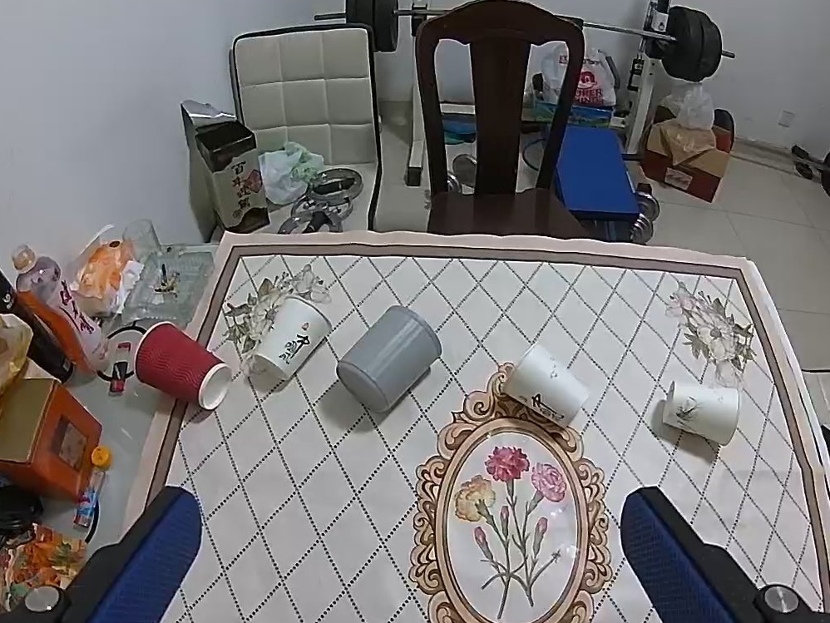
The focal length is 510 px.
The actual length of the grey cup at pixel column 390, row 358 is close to 12.2 cm.
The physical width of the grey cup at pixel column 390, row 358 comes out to 8.4 cm.
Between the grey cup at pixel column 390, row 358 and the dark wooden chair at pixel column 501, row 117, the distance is 93.1 cm.
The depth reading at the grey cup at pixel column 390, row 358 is 57.0 cm.
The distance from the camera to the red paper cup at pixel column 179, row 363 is 57.8 cm.
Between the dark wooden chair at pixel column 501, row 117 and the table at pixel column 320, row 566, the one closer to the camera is the table.
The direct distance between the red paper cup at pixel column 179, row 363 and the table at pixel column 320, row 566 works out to 29.3 cm.
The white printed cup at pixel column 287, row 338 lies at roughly 61.2 cm from the camera.
